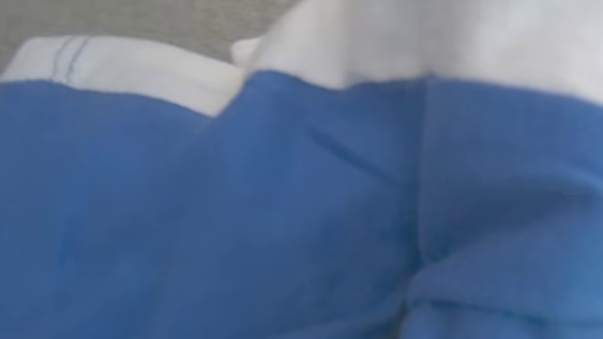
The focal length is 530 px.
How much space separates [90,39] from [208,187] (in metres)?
0.065

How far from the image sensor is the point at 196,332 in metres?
0.133

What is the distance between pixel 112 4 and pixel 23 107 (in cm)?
4.6

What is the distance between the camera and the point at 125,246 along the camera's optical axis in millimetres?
149

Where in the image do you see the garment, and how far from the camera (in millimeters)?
[195,313], 135 millimeters

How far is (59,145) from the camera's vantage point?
0.531ft

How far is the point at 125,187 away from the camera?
0.505 ft

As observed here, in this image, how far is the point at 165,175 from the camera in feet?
0.499

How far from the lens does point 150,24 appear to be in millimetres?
191

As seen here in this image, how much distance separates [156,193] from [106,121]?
0.087ft

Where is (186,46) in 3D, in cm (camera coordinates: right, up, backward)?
(-3.4, 3.8, -18.8)

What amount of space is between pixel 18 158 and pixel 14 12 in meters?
0.054

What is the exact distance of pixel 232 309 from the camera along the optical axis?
13.3 centimetres

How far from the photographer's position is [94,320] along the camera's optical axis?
144 mm

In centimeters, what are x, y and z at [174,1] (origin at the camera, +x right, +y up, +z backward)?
(-3.9, 5.3, -19.4)
